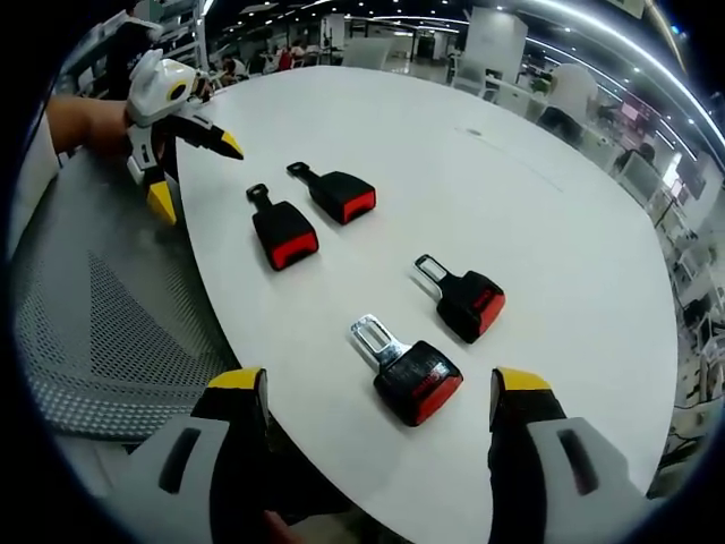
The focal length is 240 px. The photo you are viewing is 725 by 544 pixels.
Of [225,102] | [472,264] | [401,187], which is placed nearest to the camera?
[472,264]

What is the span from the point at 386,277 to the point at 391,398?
114 millimetres

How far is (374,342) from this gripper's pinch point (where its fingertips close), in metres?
0.060

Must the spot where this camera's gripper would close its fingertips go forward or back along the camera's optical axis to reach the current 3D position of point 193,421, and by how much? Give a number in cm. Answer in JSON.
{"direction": "back", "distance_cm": 7.4}

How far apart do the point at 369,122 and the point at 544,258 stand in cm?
42.5

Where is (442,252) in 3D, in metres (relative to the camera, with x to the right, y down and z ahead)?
(0.080, -0.022, 0.251)

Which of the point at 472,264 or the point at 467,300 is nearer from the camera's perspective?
the point at 467,300

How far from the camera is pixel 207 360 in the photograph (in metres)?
0.158

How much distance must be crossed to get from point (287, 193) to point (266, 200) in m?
0.031

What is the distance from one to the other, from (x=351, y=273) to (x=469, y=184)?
0.867 ft

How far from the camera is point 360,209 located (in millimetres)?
267

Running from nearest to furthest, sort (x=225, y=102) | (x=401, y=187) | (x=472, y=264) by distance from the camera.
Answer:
(x=472, y=264) → (x=401, y=187) → (x=225, y=102)

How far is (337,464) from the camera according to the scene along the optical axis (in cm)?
12.5

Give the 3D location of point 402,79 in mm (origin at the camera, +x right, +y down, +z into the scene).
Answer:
(136, -769, 726)

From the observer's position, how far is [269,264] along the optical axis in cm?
22.4

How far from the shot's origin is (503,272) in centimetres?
24.0

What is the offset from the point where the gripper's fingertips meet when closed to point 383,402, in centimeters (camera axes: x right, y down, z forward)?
(0.7, 3.3, 3.1)

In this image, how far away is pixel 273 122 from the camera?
0.435m

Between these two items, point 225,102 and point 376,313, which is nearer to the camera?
point 376,313

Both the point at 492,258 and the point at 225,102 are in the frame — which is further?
the point at 225,102

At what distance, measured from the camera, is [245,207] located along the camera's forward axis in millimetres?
275

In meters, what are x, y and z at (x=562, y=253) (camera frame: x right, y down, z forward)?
(0.292, -0.029, 0.274)

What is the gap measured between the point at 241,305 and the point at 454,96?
919 mm

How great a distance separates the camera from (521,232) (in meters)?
0.289

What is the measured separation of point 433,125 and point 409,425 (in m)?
0.582

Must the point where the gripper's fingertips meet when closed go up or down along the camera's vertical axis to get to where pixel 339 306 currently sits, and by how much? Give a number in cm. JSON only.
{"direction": "up", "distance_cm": 3.2}

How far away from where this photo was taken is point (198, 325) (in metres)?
0.178
